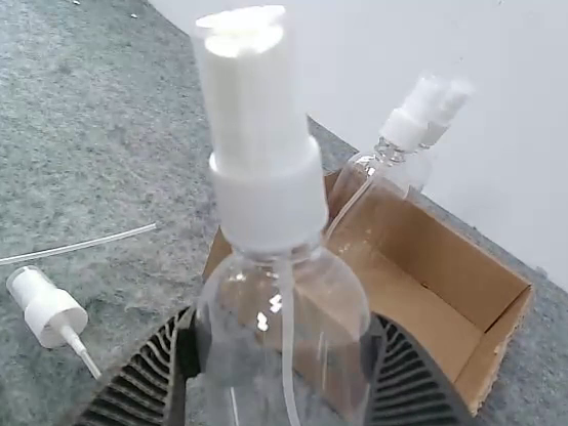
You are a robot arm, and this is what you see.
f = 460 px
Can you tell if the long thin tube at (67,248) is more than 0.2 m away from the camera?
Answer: Yes.
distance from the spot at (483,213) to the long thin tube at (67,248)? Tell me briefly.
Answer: Close to 0.368 m.
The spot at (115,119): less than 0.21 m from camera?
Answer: No.
